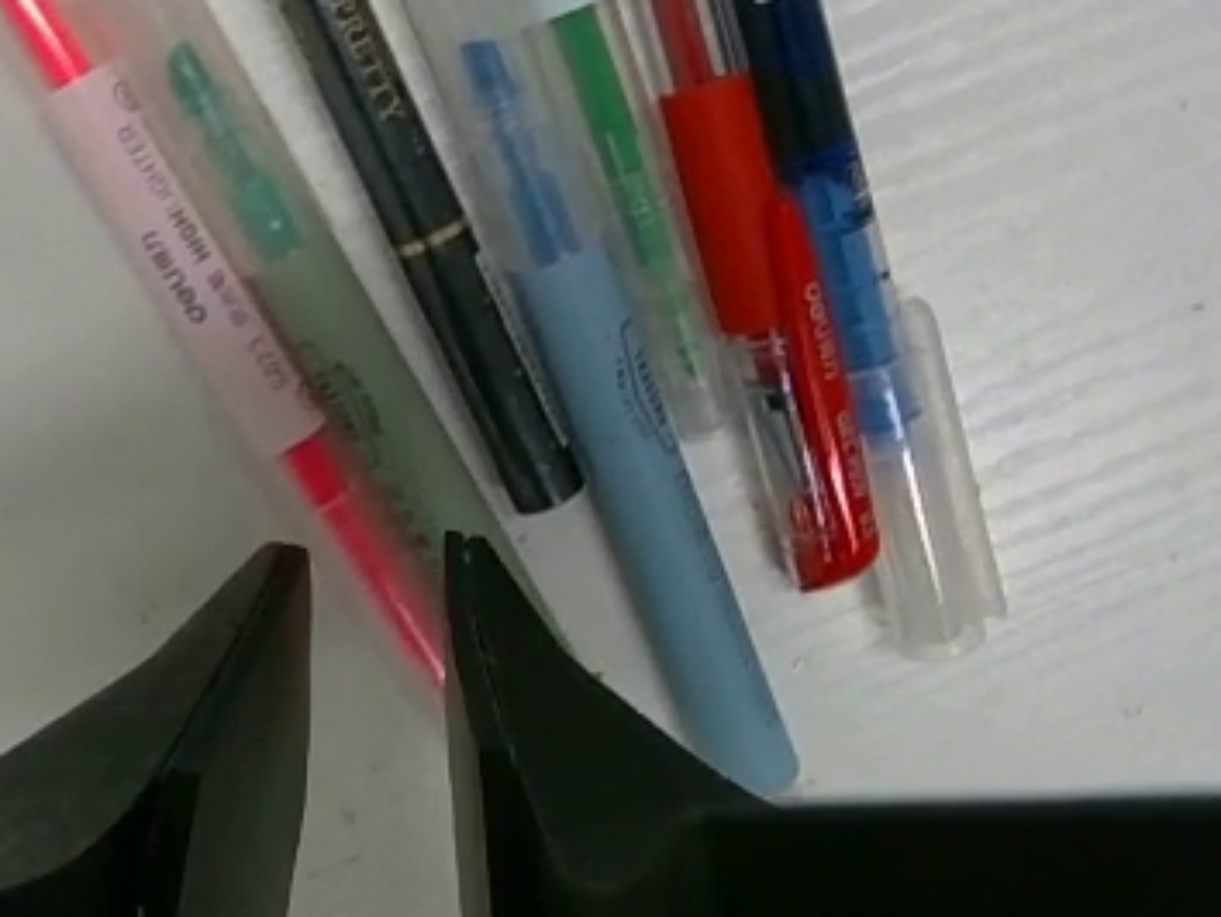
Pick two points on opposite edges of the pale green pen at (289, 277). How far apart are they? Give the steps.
Physical size ~ 1.1 cm
Opposite edges: (260, 294), (341, 249)
Size in the image = sqrt((341 - 260)**2 + (294 - 249)**2) = 93 px
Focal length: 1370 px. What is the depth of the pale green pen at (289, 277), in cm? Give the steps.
Depth = focal length * physical size / size in the image = 1370 * 1.1 / 93 = 16.2 cm
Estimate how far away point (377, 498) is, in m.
0.168
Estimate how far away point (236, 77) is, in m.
0.155
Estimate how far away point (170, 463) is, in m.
0.171
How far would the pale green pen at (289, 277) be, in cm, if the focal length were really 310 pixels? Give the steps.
Depth = focal length * physical size / size in the image = 310 * 1.1 / 93 = 3.7 cm
